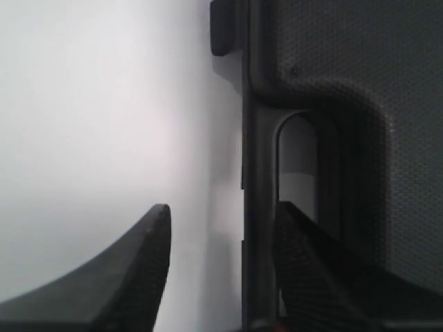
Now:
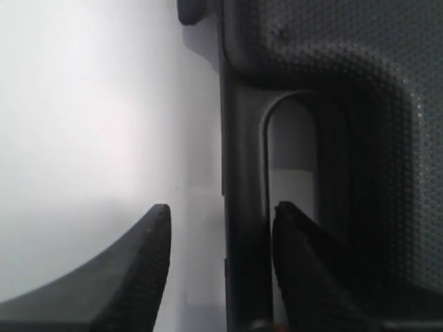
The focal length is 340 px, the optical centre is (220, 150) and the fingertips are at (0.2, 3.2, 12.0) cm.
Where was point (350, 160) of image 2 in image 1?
[343, 165]
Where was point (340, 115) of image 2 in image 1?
[336, 130]
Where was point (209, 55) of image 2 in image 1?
[233, 80]
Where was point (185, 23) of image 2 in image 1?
[215, 55]
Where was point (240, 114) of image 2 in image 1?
[258, 126]
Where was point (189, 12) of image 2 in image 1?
[220, 47]
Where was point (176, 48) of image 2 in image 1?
[206, 74]
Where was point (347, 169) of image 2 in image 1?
[340, 172]
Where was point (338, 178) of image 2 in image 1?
[333, 179]
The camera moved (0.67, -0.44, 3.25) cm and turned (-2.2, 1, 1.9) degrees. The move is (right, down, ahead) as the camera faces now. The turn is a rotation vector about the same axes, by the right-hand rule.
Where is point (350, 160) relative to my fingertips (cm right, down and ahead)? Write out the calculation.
Match in image 1: (343, 165)
Lens distortion: small, but the parallax is too slight for a reliable depth
Estimated depth ≈ 10.8 cm
Right of the camera = (x − centre x) × depth / focal length = (350 − 220) × 10.8 / 340 = 4.1 cm
Down from the camera = (y − centre y) × depth / focal length = (160 − 150) × 10.8 / 340 = 0.3 cm
From the fingertips = (right, down, depth) − fingertips = (4.1, 0.3, 10.8) − (0.2, 3.2, 12.0) = (3.9, -2.9, -1.2) cm
Would closing now pinch that exact spot? no
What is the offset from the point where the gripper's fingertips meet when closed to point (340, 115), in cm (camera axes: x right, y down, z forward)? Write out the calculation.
Match in image 1: (336, 130)
Lens distortion: small
With the camera's turn undone = (336, 130) rotated by (2.2, -1, -1.9) degrees = (329, 113)
Shift in x = 329 − 340 = -11 px
Pixels from centre = 329 − 220 = 109 px
Depth = (focal length × move right − pixels from centre × move ahead) / shift = (340 × 0.67 − 109 × 3.25) / (-11) = (227.8 − 354.25) / (-11) = -126.45 / (-11) = 11.5 cm
Right of the camera = (x − centre x) × depth / focal length = (340 − 220) × 11.5 / 340 = 4.1 cm
Down from the camera = (y − centre y) × depth / focal length = (115 − 150) × 11.5 / 340 = -1.2 cm
From the fingertips = (right, down, depth) − fingertips = (4.1, -1.2, 11.5) − (0.2, 3.2, 12.0) = (3.9, -4.4, -0.5) cm
Would closing now pinch that exact spot? no
